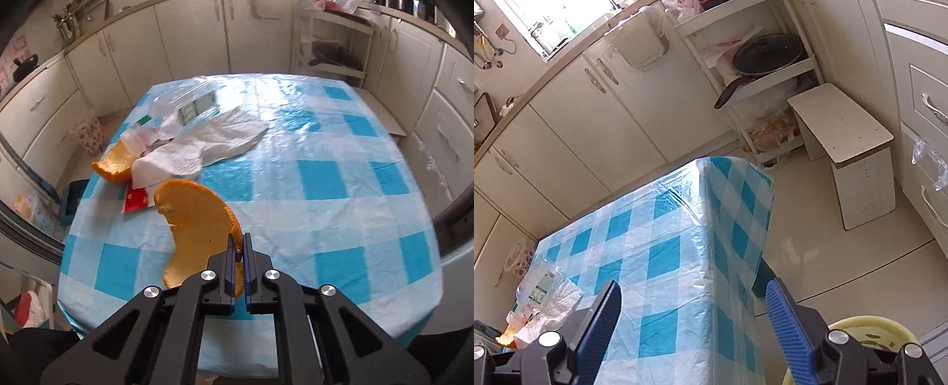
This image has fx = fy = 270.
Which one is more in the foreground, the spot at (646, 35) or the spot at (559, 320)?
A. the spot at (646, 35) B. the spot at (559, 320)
B
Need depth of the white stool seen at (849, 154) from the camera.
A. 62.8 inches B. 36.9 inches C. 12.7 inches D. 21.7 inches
D
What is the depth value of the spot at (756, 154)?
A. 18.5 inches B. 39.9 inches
B
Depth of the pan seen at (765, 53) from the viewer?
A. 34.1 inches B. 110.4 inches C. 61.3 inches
A
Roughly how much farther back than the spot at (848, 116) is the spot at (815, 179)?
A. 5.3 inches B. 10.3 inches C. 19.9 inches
B
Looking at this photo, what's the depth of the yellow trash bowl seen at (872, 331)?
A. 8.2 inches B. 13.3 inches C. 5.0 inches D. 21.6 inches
B
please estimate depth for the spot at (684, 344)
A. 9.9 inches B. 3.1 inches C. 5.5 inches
A
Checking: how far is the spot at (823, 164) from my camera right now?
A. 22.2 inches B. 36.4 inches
B
